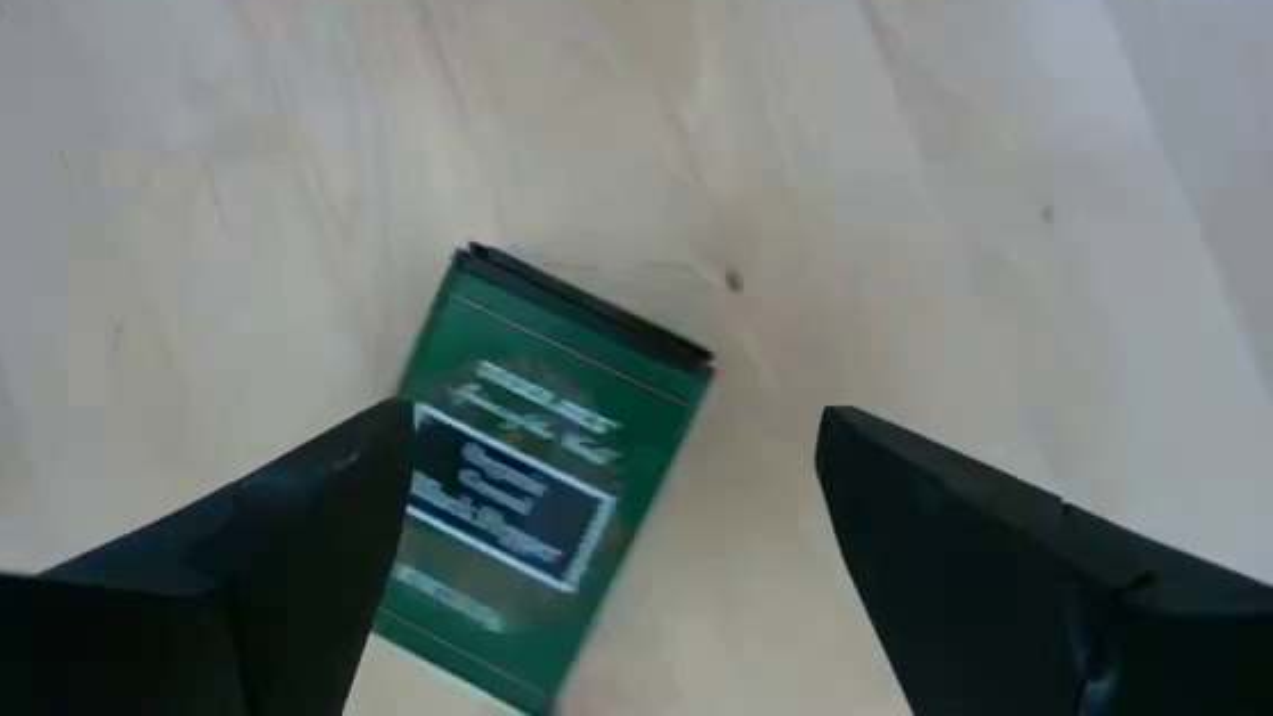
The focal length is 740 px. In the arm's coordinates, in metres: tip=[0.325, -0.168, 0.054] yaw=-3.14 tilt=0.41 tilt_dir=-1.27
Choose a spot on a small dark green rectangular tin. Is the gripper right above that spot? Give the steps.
Small dark green rectangular tin: pixel (555, 388)
Where the gripper would land: (624, 420)
Error right in the picture ≈ -0.013 m
Error up in the picture ≈ 0.006 m
Picture right, in the arm's axes = (cos(yaw), sin(yaw)) = (cos(-3.14), sin(-3.14)) = (-1.000, -0.002)
Picture up, in the arm's axes = (-sin(yaw), cos(yaw)) = (0.002, -1.000)
Move = error right × picture right + error up × picture up = -0.013 × (-1.000, -0.002) + 0.006 × (0.002, -1.000) = (0.013, -0.006) m
Target = tip + move = (0.325, -0.168) + (0.013, -0.006) = (0.338, -0.174) m
Length of the move = √(0.013² + (-0.006)²) = 0.014 m
Lined up (within 0.02 m)? 0.014 < 0.02, so yes
